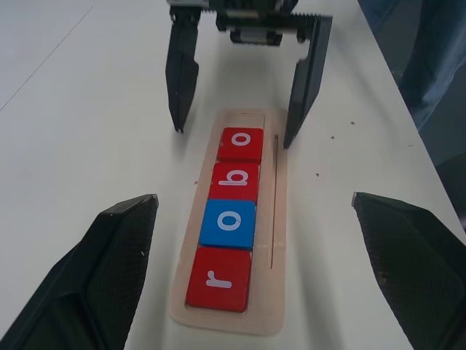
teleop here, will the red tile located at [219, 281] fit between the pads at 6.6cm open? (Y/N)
Y.
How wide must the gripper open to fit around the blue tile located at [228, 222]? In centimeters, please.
2.8cm or so.
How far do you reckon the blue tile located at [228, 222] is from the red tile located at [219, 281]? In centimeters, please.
About 3.1cm apart.
